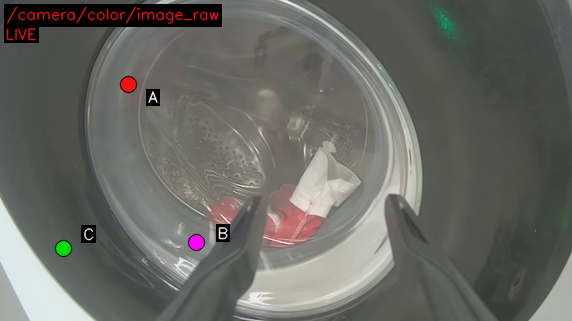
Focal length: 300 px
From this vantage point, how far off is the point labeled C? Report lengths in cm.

32.3 centimetres

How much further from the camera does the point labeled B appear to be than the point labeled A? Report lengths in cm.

6.8 centimetres

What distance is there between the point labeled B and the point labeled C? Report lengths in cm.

13.6 centimetres

